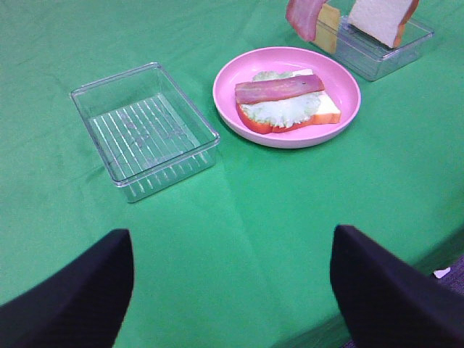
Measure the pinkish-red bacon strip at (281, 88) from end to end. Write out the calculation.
Actual span ≈ 12.7 cm
Edge pixels: (236, 94), (323, 84)
Span in pixels = √((323 - 236)² + (94 - 84)²) = 88 px
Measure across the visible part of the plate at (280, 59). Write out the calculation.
Actual span ≈ 20.7 cm
Edge pixels: (213, 92), (360, 102)
Span in pixels = √((360 - 213)² + (102 - 92)²) = 147 px
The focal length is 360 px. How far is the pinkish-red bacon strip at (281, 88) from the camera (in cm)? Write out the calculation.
Depth = focal length · actual span / span in pixels = 360 · 12.7 / 88 = 52.0 cm
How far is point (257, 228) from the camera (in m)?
0.41
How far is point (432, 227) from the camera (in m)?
0.40
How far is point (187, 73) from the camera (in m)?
0.60
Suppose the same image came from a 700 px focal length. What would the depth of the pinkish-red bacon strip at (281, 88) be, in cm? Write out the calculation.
Depth = focal length · actual span / span in pixels = 700 · 12.7 / 88 = 101.0 cm
